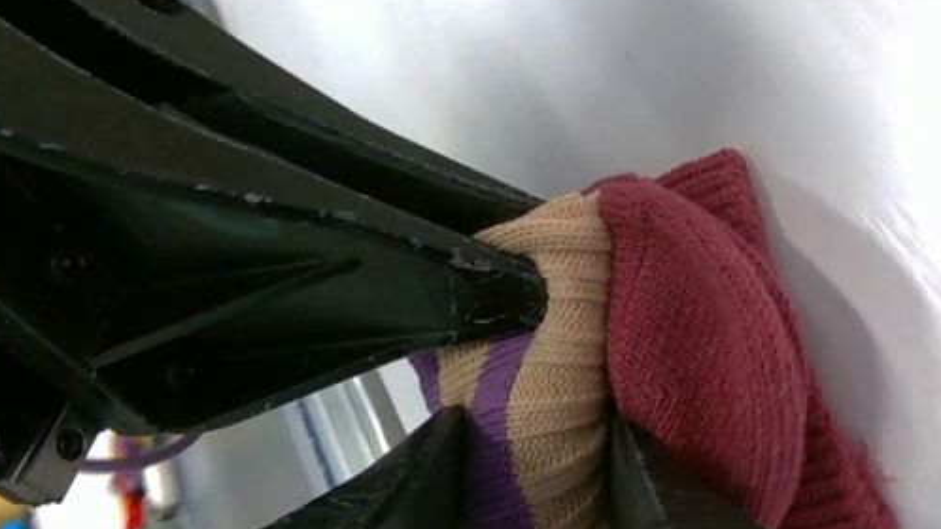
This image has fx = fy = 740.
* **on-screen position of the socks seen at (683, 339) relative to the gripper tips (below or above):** above
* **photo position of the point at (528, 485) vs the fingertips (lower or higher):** lower
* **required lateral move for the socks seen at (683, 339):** right
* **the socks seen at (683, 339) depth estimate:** 12 cm
